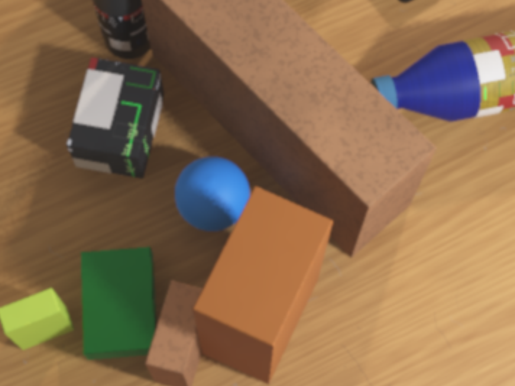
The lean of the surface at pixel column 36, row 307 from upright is 90°.
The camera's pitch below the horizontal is 69°.
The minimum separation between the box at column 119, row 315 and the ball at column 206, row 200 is 1.3 inches.
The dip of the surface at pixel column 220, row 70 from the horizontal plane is 89°.
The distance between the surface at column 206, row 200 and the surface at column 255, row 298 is 5.3 inches.
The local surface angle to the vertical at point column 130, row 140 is 90°.
